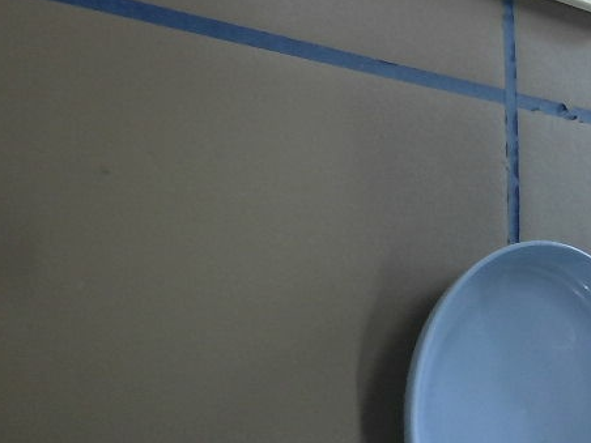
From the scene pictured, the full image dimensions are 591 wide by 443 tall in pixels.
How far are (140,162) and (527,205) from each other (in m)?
0.249

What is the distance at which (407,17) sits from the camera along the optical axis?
0.367m

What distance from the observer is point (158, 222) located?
28.8 cm

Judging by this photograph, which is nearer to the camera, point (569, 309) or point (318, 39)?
point (318, 39)

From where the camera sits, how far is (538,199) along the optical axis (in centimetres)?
40.2

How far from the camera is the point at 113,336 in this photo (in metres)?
0.274

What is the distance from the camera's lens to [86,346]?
10.58 inches

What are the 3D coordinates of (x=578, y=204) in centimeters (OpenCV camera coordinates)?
(18.9, -1.2, 41.9)

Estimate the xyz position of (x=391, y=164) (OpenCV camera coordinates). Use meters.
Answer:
(0.055, -0.033, 0.353)

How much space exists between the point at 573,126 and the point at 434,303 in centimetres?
17.0

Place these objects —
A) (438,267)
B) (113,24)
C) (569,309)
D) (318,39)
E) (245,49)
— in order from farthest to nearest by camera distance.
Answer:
(569,309) > (438,267) > (318,39) > (245,49) > (113,24)

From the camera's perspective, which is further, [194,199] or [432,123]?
[432,123]

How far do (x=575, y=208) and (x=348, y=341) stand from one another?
0.196 m

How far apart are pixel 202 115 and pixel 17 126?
0.285 ft

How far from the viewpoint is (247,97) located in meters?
0.315

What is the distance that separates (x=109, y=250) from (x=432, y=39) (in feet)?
0.761

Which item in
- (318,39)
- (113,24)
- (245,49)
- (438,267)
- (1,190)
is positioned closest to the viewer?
(1,190)

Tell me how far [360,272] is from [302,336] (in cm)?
4.9

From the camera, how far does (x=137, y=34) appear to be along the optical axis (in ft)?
0.955

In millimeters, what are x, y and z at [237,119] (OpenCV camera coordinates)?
(-30, -53, 311)

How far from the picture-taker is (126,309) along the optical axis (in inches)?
10.95

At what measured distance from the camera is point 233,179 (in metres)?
0.308

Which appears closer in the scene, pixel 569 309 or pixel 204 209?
pixel 204 209
